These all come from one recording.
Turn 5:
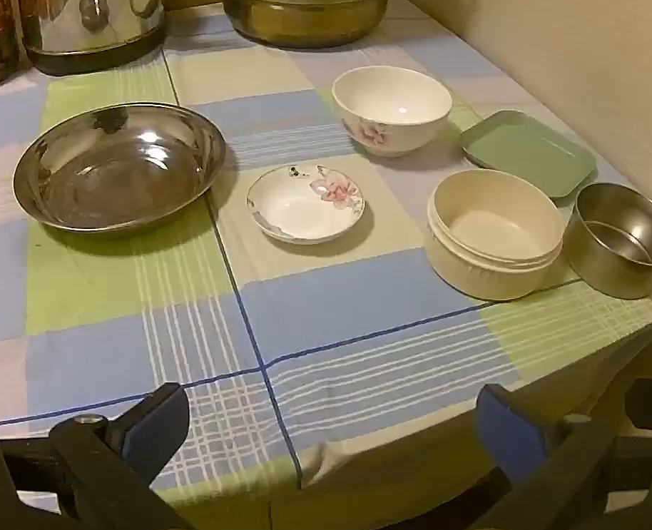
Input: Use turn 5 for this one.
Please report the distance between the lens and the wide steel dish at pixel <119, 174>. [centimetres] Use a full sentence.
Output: The distance between the lens and the wide steel dish at pixel <119, 174> is 51.3cm.
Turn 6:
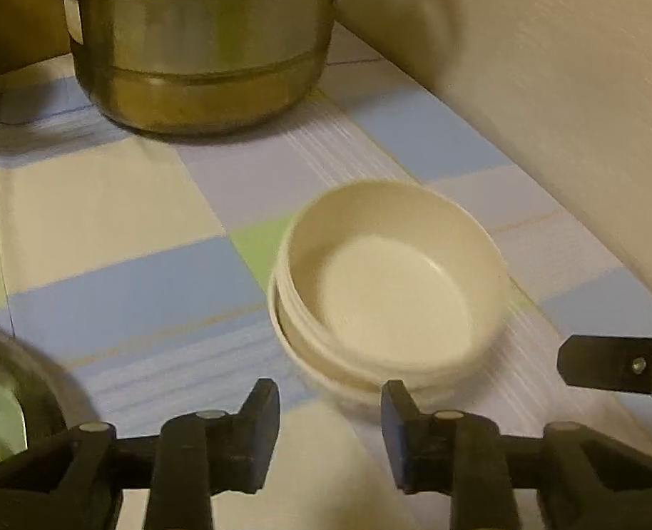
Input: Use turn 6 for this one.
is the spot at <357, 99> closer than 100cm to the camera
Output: Yes
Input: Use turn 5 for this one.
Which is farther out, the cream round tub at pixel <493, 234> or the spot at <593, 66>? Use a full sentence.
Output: Out of the cream round tub at pixel <493, 234> and the spot at <593, 66>, the one further from the camera is the spot at <593, 66>.
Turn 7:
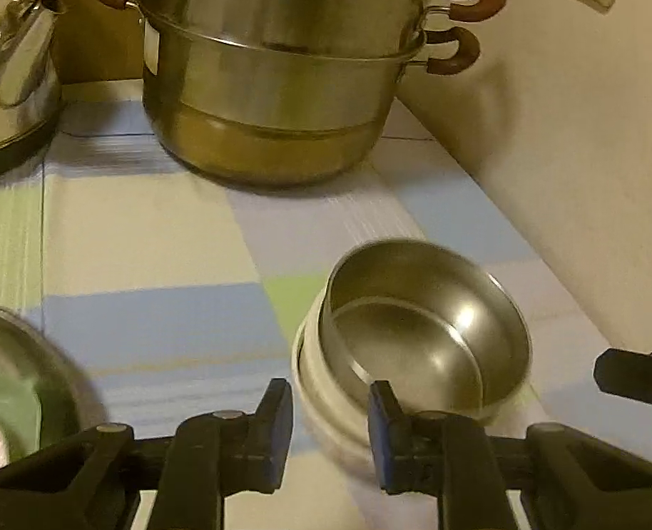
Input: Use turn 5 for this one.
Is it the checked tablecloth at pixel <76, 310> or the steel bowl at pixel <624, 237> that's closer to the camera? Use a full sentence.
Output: Between the steel bowl at pixel <624, 237> and the checked tablecloth at pixel <76, 310>, the nearer to the camera turns out to be the checked tablecloth.
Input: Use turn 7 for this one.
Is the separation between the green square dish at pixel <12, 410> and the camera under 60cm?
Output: Yes
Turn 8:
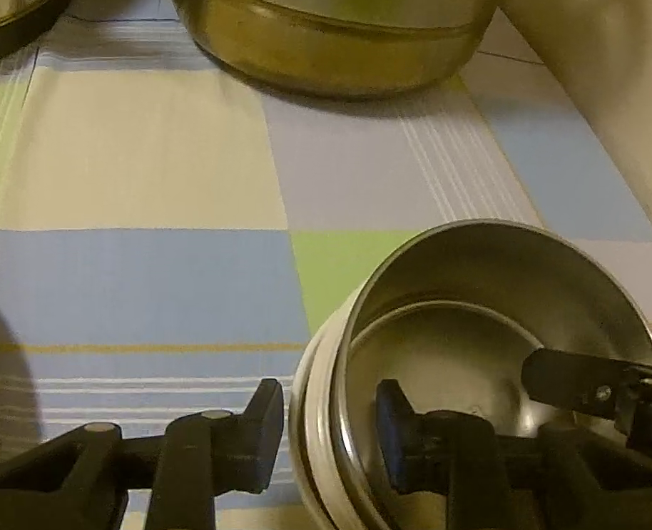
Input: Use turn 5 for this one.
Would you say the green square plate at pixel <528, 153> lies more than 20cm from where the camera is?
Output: Yes
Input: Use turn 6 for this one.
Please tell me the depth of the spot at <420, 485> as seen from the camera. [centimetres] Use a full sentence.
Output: The range from the camera to the spot at <420, 485> is 10.0cm.
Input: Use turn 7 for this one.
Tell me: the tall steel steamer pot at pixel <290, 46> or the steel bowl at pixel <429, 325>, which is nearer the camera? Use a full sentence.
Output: When the tall steel steamer pot at pixel <290, 46> and the steel bowl at pixel <429, 325> are compared by distance to the camera, the closer is the steel bowl.
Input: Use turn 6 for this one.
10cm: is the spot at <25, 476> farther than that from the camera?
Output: No
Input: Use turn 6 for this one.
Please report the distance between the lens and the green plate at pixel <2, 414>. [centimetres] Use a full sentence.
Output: The distance from the camera to the green plate at pixel <2, 414> comes out to 26.5cm.
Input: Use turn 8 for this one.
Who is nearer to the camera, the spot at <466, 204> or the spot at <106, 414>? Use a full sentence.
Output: Looking at the spot at <466, 204> and the spot at <106, 414>, what sits nearer the lens is the spot at <106, 414>.
